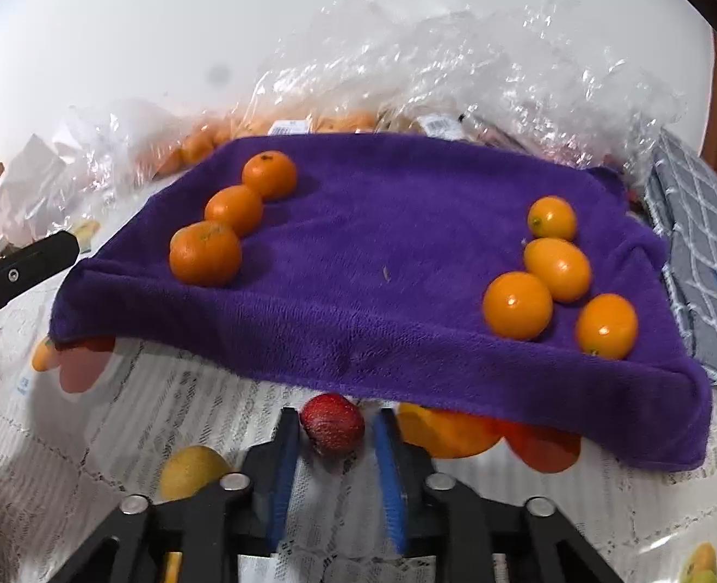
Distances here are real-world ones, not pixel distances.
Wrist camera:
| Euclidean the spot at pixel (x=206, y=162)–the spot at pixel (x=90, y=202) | 164 millimeters. |
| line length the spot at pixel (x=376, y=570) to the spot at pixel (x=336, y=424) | 54 millimeters. |
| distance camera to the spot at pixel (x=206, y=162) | 257 millimeters. |
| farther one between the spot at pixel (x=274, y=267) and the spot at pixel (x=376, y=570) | The spot at pixel (x=274, y=267). |
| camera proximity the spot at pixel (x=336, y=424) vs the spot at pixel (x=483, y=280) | The spot at pixel (x=336, y=424). |
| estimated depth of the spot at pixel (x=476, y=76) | 283 millimeters. |
